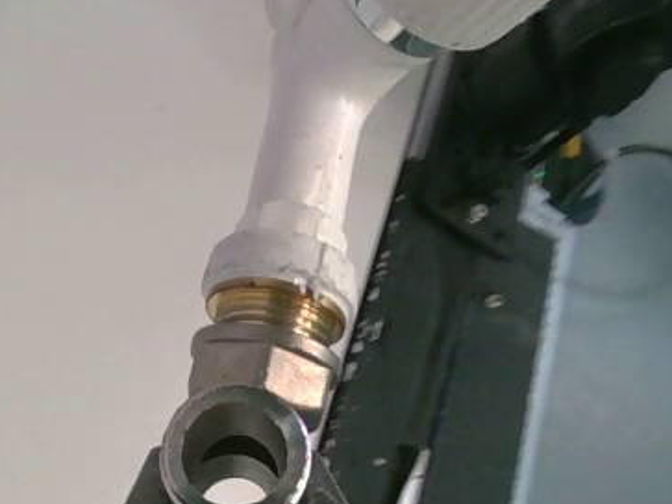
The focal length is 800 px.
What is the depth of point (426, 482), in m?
0.419
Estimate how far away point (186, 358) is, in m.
0.378
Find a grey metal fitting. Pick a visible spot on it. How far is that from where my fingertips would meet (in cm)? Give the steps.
Where the fingertips would meet: pixel (243, 465), depth: about 14.9 cm
Grey metal fitting: pixel (261, 356), depth: about 12.5 cm
Ahead = object depth - fingertip depth = 12.5 - 14.9 = -2.4 cm
Right of the fingertips: about 0.3 cm
Down from the fingertips: about -2.0 cm
Total distance = sqrt(ahead^2 + right^2 + down^2) = sqrt((-2.4)^2 + 0.3^2 + (-2.0)^2) = 3.1 cm
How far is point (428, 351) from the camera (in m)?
0.443
